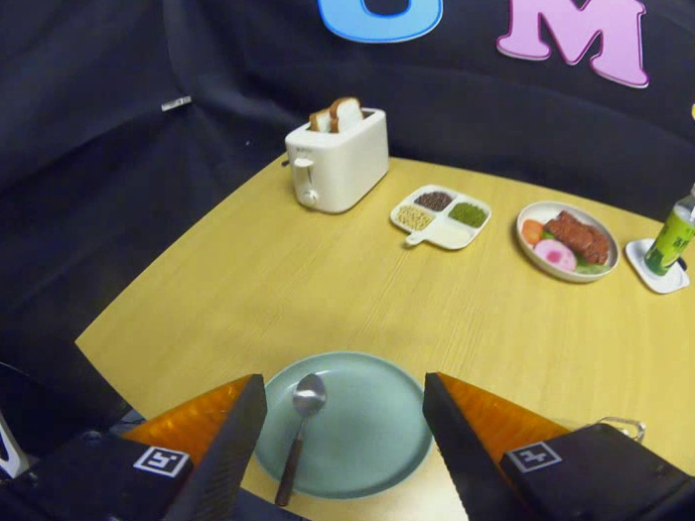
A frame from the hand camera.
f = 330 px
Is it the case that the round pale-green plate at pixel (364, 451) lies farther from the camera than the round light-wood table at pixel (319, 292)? No.
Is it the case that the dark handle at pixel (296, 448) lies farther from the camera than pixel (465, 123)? No.
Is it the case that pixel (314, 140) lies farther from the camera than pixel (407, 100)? No.
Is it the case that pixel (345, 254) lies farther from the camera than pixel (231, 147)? No.
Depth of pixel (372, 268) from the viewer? 513 mm.
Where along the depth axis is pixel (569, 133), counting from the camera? 564 mm.
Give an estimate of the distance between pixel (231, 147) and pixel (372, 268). 767 mm.
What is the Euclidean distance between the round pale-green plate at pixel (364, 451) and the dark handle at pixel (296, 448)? 72 mm.
